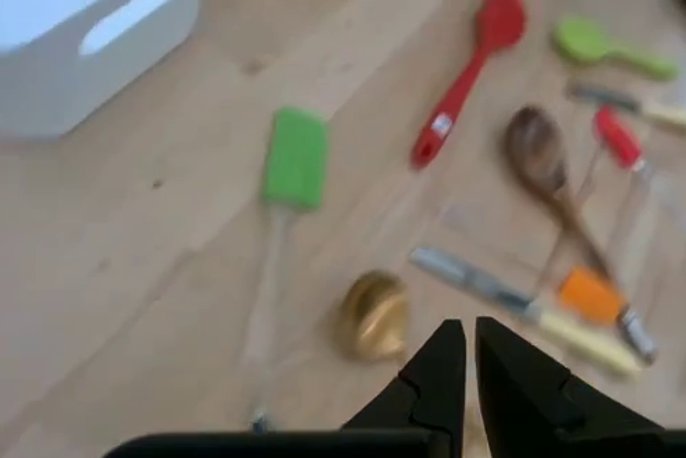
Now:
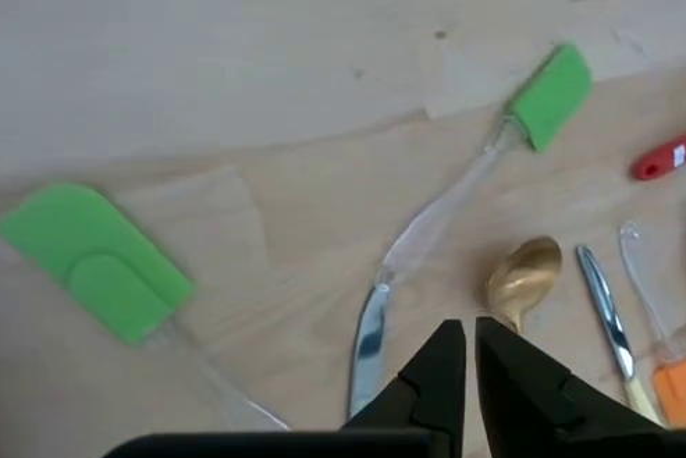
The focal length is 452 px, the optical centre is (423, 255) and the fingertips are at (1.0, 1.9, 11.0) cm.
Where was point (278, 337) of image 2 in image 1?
out of view
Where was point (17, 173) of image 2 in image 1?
out of view
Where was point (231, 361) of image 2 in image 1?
out of view
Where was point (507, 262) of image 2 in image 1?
[347, 318]
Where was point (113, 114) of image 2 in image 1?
out of view
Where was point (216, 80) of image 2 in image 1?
out of view
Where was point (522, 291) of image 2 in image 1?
[382, 326]
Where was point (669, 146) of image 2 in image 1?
[430, 123]
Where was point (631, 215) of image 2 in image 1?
[441, 194]
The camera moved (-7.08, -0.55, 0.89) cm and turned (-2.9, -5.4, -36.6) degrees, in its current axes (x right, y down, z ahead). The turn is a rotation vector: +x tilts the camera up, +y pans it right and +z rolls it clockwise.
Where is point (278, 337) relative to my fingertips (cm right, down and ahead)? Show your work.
Same point in image 1: out of view, so can't triangulate
Estimated depth ≈ 20.6 cm
Right of the camera = (x - centre x) × depth / focal length = (278 - 423) × 20.6 / 452 = -6.6 cm
Down from the camera = (y - centre y) × depth / focal length = (337 - 255) × 20.6 / 452 = 3.7 cm
Offset = (right, down, depth) - fingertips = (-6.6, 3.7, 20.6) - (1.0, 1.9, 11.0) = (-7.6, 1.8, 9.6) cm
Between the fingers? no
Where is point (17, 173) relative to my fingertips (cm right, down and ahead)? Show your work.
Same point in image 1: out of view, so can't triangulate
Estimated depth ≈ 15.7 cm
Right of the camera ≈ -14.3 cm
Down from the camera ≈ -2.9 cm
Offset = (right, down, depth) - fingertips = (-14.3, -2.9, 15.7) - (1.0, 1.9, 11.0) = (-15.3, -4.8, 4.7) cm
Between the fingers? no
